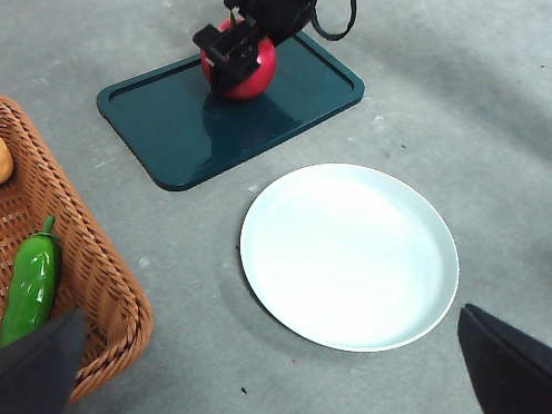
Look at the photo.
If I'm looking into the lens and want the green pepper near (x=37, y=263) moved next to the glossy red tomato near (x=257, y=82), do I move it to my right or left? left
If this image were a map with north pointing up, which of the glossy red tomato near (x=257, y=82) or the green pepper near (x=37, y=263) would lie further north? the glossy red tomato
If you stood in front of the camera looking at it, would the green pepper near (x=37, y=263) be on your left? no
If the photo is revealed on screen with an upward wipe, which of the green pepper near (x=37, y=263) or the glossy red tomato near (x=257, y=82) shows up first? the green pepper
